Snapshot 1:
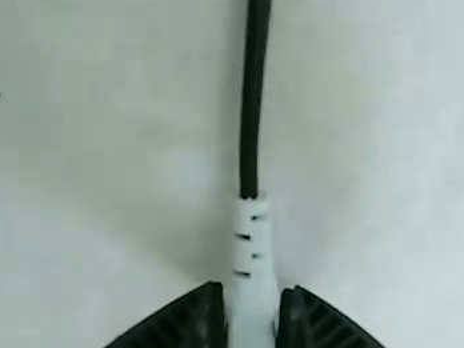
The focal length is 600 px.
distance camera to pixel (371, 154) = 11.0 cm
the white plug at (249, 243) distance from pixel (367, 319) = 3.3 cm
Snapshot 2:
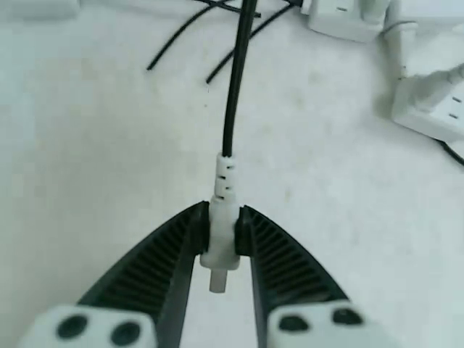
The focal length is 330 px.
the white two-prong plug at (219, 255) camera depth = 13.1 cm
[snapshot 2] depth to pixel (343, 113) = 23.4 cm
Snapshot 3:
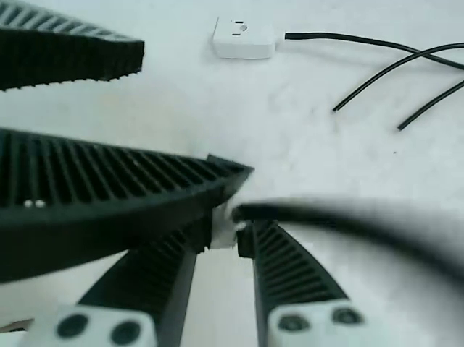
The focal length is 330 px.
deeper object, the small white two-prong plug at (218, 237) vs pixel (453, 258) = Pixel (453, 258)
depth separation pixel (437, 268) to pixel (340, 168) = 3.4 cm
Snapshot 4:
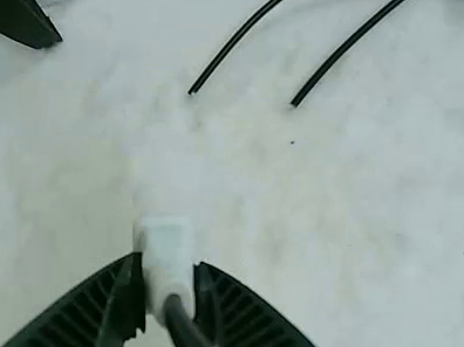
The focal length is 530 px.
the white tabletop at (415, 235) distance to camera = 19.5 cm
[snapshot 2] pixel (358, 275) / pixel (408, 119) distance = 11.0 cm
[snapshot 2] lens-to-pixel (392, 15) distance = 22.5 cm
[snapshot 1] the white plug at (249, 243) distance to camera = 11.7 cm
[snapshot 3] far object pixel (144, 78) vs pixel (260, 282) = Pixel (144, 78)
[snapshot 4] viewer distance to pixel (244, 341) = 10.2 cm
